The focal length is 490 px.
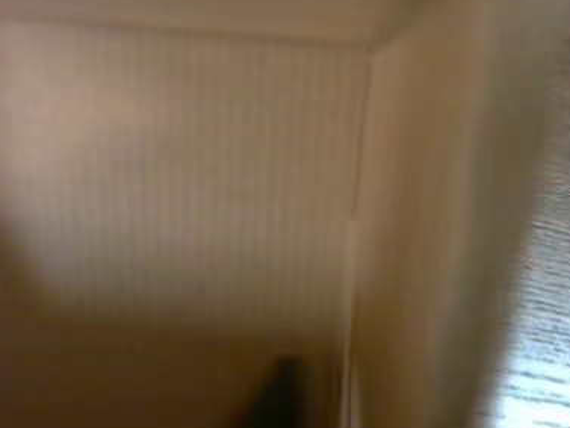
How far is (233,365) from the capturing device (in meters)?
0.15

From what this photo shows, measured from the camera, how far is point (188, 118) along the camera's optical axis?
12.9cm

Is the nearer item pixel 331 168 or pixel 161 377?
pixel 331 168

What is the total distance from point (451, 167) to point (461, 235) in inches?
0.76

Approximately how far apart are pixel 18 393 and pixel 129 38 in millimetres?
116

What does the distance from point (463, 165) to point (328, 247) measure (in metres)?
0.04

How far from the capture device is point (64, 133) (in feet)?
0.44

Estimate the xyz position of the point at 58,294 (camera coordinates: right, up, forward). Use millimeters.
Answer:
(-64, -23, 152)

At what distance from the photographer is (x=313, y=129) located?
12.5 cm

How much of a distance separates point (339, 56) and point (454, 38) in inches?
1.11

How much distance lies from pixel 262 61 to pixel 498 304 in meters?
0.09

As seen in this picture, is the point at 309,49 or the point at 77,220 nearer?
the point at 309,49

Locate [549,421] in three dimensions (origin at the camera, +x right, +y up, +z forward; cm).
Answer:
(8.3, -6.5, 14.5)

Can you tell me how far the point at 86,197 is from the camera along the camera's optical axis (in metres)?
0.14

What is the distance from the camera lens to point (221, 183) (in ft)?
0.44

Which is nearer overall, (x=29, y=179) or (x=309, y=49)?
(x=309, y=49)

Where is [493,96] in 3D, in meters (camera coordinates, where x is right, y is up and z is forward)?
(0.052, 0.030, 0.116)

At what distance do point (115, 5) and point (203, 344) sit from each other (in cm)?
9.4

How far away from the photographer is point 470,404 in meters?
0.15

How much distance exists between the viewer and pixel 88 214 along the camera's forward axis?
14.2 centimetres

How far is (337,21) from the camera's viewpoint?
115mm
